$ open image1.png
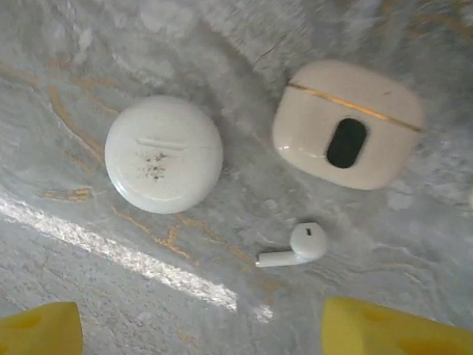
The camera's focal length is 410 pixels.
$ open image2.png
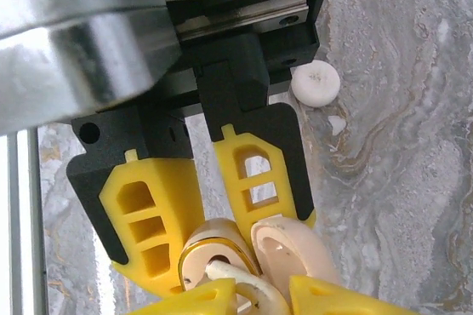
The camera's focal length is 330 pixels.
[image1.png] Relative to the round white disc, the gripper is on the right.
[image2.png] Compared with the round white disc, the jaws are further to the left in the image.
